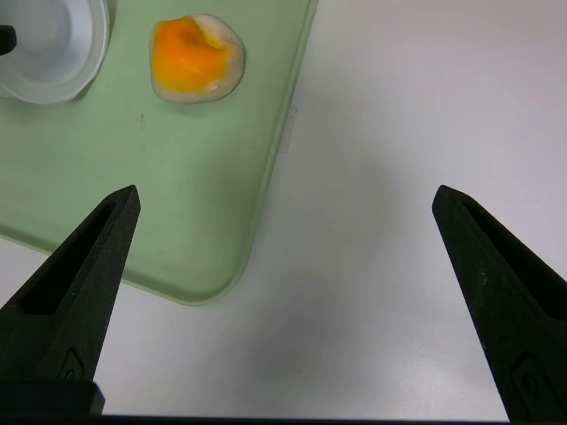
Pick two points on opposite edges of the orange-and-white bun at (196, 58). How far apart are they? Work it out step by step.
Physical size ≈ 5.8 cm
Endpoints: (150, 58), (244, 58)
Size in pixels = 244 - 150 = 94 px
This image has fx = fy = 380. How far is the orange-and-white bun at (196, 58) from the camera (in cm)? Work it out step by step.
Distance from the camera = focal length * physical size / size in pixels = 380 * 5.8 / 94 = 23.4 cm
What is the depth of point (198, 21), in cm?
24.0
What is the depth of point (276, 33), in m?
0.257
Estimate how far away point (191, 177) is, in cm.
26.3
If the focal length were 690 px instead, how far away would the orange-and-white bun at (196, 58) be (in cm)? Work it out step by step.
Distance from the camera = focal length * physical size / size in pixels = 690 * 5.8 / 94 = 42.6 cm
